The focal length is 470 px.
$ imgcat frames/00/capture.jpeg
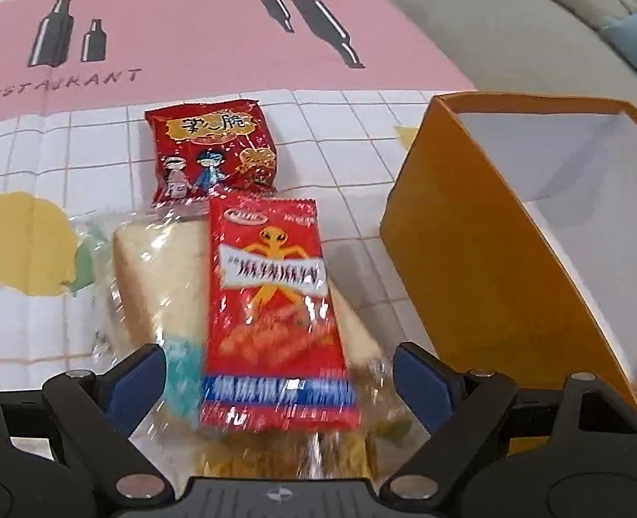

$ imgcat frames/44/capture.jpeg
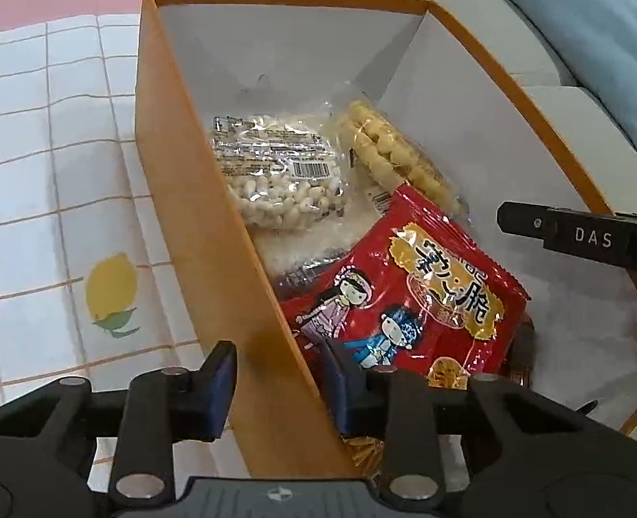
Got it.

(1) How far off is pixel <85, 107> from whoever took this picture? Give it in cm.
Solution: 28.9
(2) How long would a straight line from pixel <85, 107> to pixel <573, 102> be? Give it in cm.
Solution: 57.7
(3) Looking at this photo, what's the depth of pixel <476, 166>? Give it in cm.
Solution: 29.3
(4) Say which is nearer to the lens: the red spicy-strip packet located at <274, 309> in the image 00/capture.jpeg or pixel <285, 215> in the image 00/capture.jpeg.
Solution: red spicy-strip packet located at <274, 309> in the image 00/capture.jpeg
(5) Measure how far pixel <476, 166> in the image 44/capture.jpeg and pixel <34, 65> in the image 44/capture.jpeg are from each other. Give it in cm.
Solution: 34.0
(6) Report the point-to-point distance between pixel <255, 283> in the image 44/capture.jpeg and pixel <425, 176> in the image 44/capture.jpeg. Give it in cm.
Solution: 17.4
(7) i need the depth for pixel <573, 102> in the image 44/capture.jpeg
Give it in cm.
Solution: 53.5
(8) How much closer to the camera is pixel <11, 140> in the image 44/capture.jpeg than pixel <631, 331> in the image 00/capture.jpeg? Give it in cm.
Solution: 5.6
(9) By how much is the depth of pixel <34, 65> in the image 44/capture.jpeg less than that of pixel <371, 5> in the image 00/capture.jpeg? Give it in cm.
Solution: 25.6
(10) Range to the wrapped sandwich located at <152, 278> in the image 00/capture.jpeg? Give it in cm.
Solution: 20.2
